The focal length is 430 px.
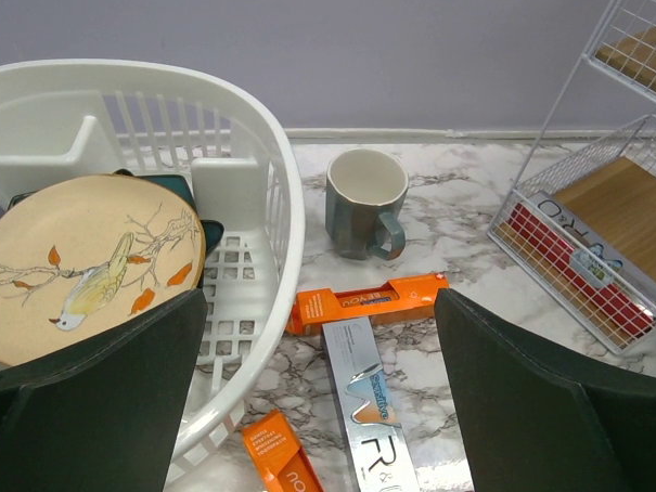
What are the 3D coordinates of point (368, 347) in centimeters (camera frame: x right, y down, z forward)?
(3.7, 9.5, 39.6)

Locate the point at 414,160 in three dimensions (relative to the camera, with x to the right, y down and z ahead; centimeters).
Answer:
(12.6, -12.4, 61.6)

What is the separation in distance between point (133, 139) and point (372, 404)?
0.389 meters

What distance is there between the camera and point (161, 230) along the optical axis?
415 mm

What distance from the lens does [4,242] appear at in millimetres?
388

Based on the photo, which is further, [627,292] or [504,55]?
[504,55]

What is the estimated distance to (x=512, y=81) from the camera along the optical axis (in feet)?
2.015

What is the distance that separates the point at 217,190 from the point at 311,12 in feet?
0.821

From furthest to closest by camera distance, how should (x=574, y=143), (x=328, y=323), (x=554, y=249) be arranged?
(x=574, y=143)
(x=554, y=249)
(x=328, y=323)

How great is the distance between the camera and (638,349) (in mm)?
456

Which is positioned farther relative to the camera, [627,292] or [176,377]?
[627,292]

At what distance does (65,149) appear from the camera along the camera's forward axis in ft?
1.545

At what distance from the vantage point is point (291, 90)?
59.7cm

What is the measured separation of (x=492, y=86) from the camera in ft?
2.028

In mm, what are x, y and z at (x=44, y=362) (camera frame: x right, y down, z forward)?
(-58, 24, 86)

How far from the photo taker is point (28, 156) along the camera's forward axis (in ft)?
1.392

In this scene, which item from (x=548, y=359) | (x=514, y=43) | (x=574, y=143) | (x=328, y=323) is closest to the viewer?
(x=548, y=359)

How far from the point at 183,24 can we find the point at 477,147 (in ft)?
1.444

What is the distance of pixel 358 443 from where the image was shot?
0.346m

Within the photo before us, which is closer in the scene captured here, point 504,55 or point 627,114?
point 504,55

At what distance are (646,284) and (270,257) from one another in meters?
0.399

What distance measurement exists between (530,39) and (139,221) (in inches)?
21.43

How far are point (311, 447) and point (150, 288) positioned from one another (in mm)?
204
